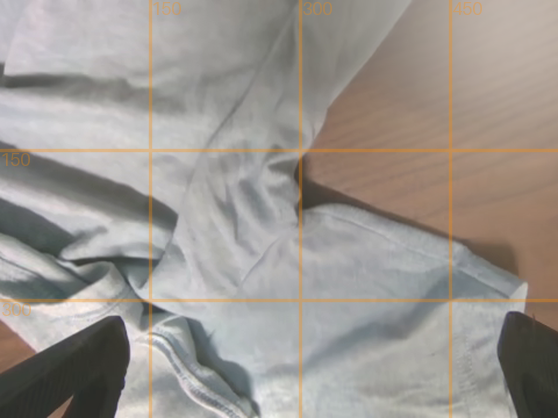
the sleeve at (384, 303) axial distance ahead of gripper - 3.5 inches
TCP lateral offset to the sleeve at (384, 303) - Right 1.5 inches
